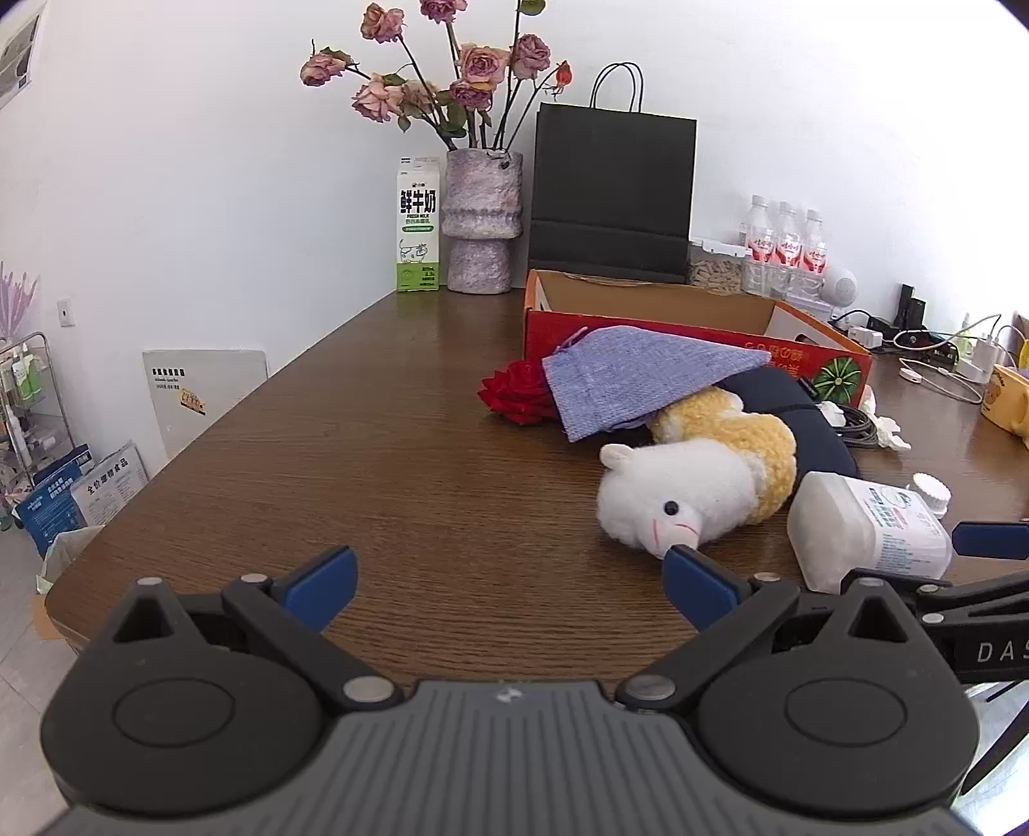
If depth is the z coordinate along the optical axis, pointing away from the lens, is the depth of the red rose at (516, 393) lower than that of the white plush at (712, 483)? No
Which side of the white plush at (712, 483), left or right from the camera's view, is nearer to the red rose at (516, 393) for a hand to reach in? Left
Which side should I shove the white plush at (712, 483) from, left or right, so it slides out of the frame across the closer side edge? Left
